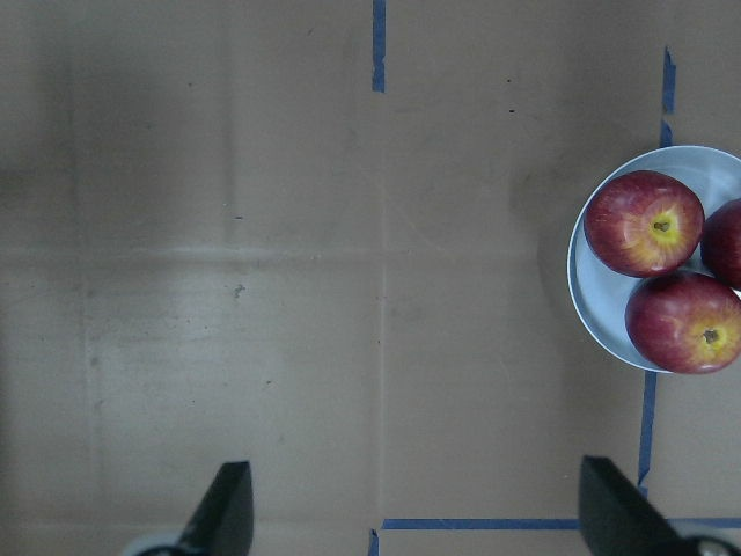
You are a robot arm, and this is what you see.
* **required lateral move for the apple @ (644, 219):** right
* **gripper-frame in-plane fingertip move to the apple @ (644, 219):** right: 176 mm, then up: 77 mm
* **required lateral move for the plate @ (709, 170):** right
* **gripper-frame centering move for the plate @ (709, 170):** right: 257 mm, then up: 117 mm
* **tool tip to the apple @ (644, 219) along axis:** 226 mm
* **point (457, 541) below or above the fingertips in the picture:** below
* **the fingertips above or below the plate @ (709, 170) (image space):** below
